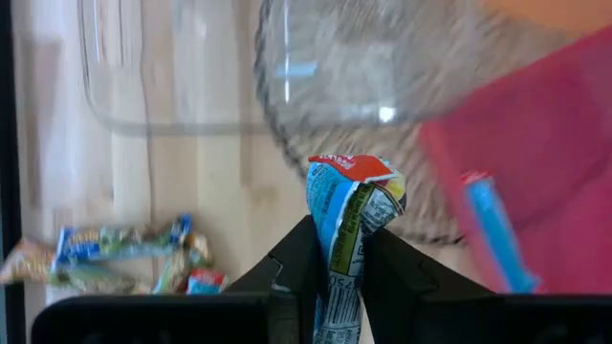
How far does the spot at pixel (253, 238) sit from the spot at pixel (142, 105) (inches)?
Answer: approx 6.9 in
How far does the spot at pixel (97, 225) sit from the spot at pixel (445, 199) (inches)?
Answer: approx 13.8 in
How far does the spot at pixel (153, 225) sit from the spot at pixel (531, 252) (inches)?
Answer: approx 14.7 in
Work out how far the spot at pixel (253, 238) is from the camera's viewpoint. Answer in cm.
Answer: It's about 31.2 cm away.
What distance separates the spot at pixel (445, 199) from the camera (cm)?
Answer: I'd say 30.2 cm.
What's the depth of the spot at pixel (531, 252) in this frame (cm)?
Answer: Looks like 30.3 cm.
